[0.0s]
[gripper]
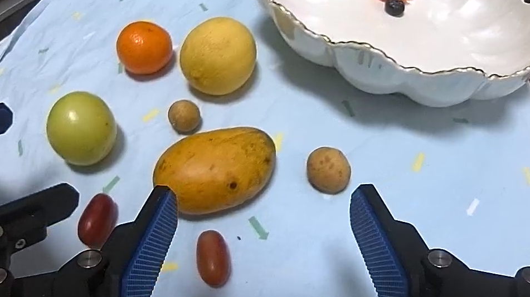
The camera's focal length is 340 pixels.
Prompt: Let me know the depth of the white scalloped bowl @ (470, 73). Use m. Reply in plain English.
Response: 0.171 meters.

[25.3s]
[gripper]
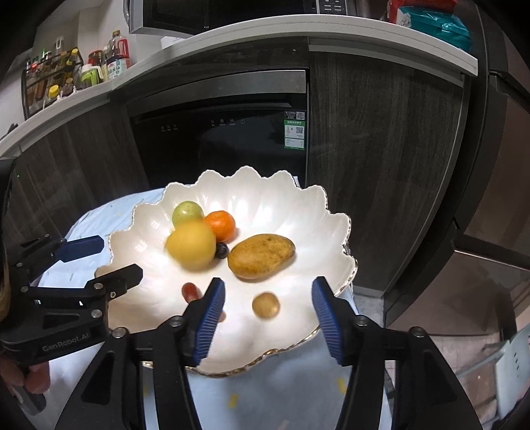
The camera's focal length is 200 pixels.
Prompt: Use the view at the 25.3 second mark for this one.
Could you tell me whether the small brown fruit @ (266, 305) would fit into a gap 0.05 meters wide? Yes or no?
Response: Yes

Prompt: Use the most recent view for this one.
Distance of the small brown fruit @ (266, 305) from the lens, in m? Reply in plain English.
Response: That's 0.188 meters.

